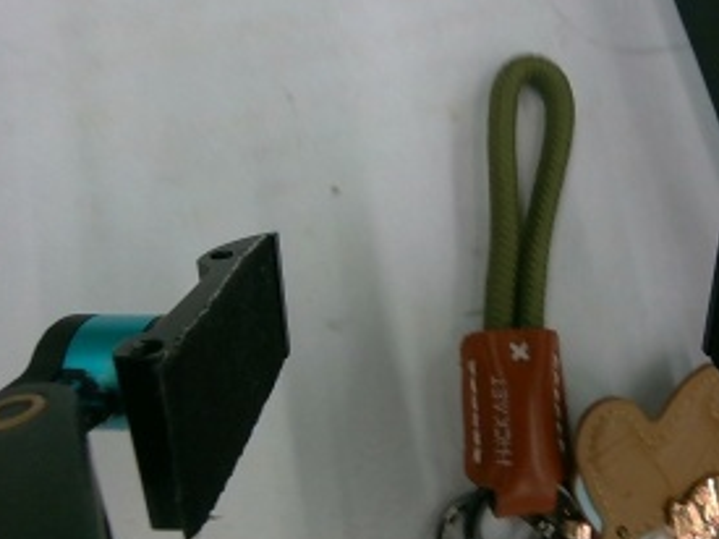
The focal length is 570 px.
> In the picture, if the brown leather tag at column 516, row 409 slid a little to the right, would the sideways gap between the brown leather tag at column 516, row 409 and the tan leather charm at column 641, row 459 widen?
No
> If the camera pans left, will the tan leather charm drift toward the middle of the frame?
No
> Once the photo is flipped left to right, which side of the frame holds the brown leather tag at column 516, row 409, left or right?
Left
